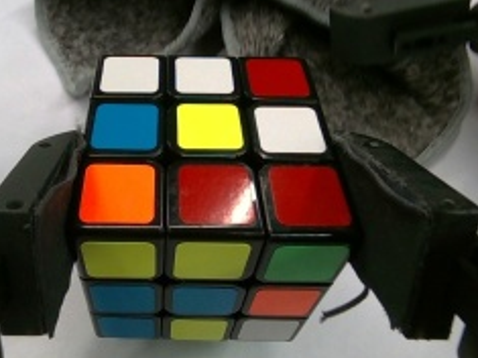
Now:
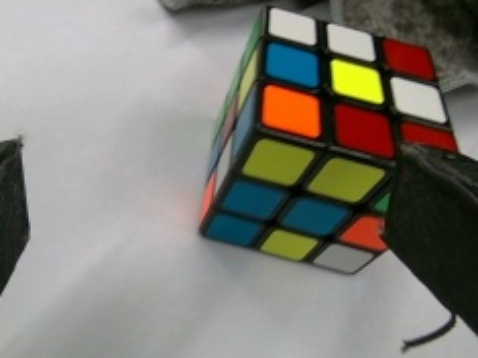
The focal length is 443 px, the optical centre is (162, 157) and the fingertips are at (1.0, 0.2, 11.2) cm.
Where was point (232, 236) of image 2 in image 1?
[133, 332]
